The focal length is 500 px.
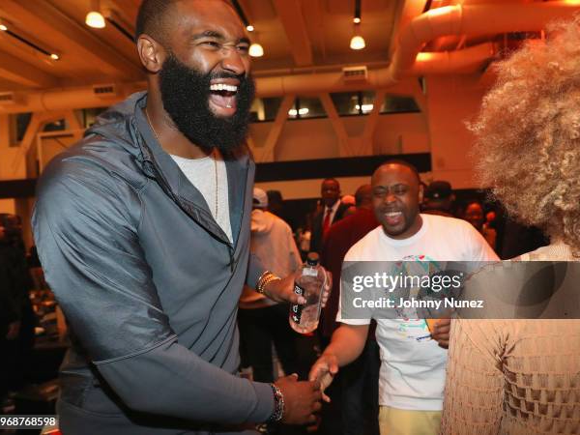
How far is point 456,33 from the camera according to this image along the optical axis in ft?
27.8

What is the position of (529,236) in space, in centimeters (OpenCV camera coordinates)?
(113, 9, 234)

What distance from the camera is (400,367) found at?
2.26 metres

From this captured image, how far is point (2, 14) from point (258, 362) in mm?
8963

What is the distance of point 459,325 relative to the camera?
131 centimetres

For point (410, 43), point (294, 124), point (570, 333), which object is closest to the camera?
point (570, 333)

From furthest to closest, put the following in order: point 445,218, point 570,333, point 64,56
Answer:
point 64,56 > point 445,218 > point 570,333

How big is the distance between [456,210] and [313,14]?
17.5 feet

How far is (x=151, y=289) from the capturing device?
1323mm

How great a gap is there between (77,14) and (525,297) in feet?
36.6

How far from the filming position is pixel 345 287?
180 cm

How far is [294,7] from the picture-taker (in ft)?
28.8

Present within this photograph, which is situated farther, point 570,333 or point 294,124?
point 294,124

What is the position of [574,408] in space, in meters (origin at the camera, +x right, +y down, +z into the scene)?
(0.68, 0.45, 1.18)

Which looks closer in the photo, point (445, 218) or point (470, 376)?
point (470, 376)

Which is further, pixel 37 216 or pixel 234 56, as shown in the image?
pixel 234 56

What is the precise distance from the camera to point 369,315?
190 cm

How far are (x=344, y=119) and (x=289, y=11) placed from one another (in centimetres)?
625

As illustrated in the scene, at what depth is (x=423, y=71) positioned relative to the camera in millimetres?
11152

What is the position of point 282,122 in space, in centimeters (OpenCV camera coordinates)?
(-21, -275, 1430)

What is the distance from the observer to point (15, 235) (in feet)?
18.2

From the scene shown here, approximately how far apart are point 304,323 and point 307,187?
11.4 metres

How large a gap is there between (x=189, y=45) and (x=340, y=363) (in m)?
1.39
